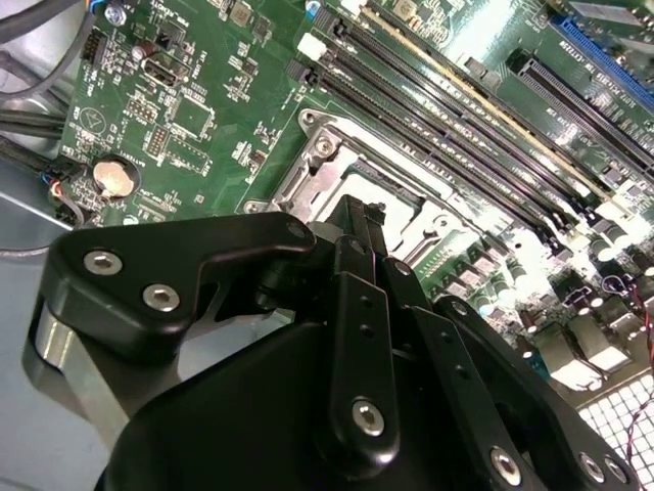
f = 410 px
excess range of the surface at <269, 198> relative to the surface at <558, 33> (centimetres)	5
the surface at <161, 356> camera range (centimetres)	7
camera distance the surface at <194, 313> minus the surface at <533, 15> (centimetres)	-8
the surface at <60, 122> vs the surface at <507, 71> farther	surface at <60, 122>
